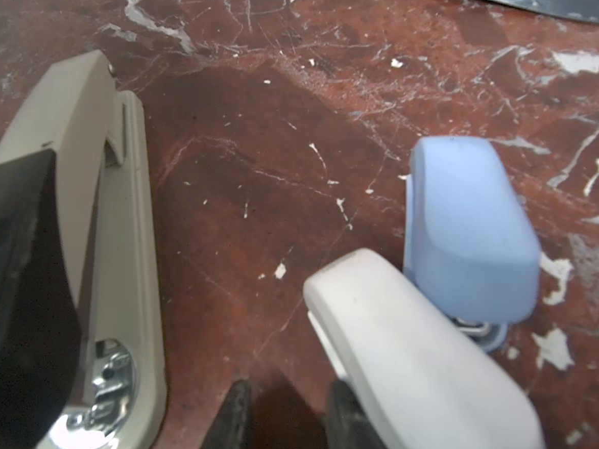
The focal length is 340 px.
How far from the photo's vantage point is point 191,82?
0.590 feet

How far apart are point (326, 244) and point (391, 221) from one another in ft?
0.084

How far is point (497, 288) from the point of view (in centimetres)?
8.1

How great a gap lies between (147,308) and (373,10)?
0.186 meters

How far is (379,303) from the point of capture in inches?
3.30

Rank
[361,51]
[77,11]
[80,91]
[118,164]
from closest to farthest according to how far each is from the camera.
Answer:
[80,91]
[118,164]
[361,51]
[77,11]

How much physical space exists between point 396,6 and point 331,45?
0.047 m

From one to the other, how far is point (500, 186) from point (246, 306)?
0.084 meters

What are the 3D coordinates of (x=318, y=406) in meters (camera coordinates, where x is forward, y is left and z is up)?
(0.103, -0.005, -0.049)

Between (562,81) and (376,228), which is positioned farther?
(562,81)

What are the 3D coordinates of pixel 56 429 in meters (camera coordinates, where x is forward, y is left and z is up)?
(0.101, 0.070, -0.055)

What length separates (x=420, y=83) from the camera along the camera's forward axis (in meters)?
0.160

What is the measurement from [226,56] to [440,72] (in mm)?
113

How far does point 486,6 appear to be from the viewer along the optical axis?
182 millimetres

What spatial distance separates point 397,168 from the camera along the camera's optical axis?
139mm

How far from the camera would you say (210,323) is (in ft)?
0.387

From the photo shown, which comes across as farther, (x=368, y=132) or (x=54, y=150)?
(x=368, y=132)

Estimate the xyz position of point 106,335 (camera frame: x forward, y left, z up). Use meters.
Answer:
(0.111, 0.063, -0.033)

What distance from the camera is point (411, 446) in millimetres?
65

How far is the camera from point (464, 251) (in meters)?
0.083

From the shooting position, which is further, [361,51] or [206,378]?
[361,51]

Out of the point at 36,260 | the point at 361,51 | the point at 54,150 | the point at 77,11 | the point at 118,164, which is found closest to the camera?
the point at 36,260

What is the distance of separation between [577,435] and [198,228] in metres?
0.128
